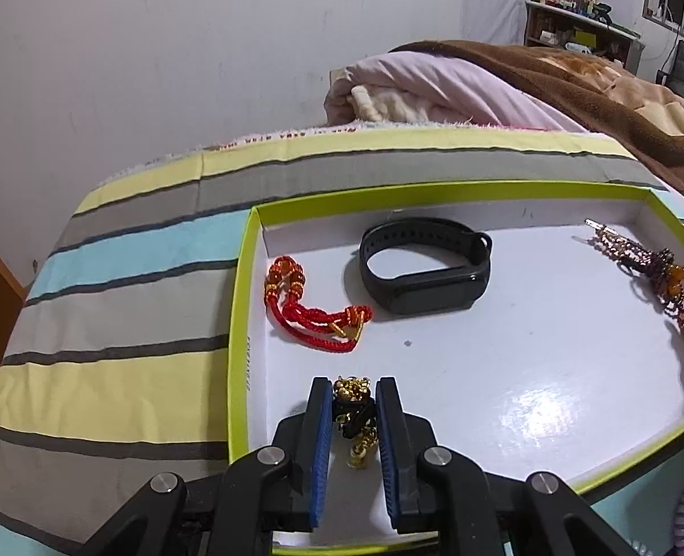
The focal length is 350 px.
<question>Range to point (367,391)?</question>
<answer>Around 12 cm.</answer>
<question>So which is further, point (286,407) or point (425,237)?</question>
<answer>Point (425,237) is the more distant one.</answer>
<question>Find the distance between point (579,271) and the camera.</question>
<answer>Roughly 17 cm.</answer>
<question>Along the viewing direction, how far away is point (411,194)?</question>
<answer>18 cm from the camera.</answer>
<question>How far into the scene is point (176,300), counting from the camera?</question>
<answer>That's 18 cm.</answer>
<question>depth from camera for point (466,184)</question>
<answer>18 cm.</answer>
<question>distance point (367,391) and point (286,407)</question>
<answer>Best guess: 4 cm.</answer>
